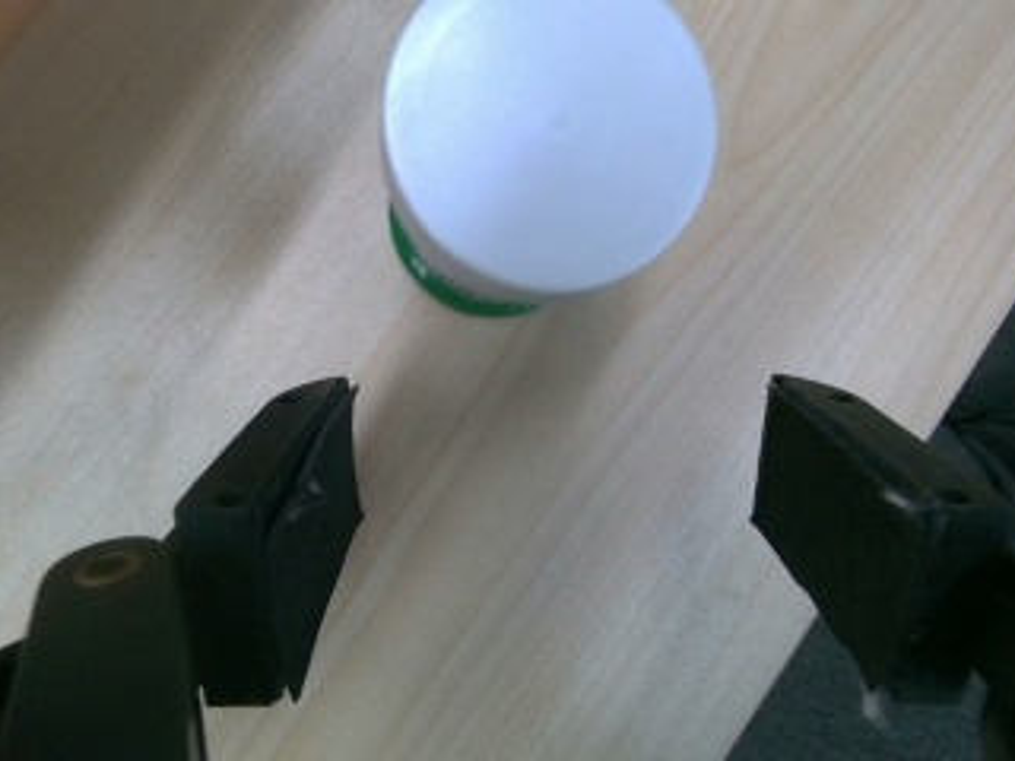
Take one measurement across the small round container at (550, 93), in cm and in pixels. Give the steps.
Real size ≈ 3.7 cm
Opposite edges: (388, 158), (712, 158)
Size in pixels = 712 - 388 = 324 px
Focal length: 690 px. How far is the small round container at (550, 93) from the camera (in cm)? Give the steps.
Distance from the camera = focal length · real size / size in pixels = 690 · 3.7 / 324 = 7.9 cm
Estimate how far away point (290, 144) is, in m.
0.13
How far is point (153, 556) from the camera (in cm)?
6.7
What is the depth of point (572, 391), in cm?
13.8
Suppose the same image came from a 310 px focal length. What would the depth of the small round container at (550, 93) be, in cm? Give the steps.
Distance from the camera = focal length · real size / size in pixels = 310 · 3.7 / 324 = 3.5 cm
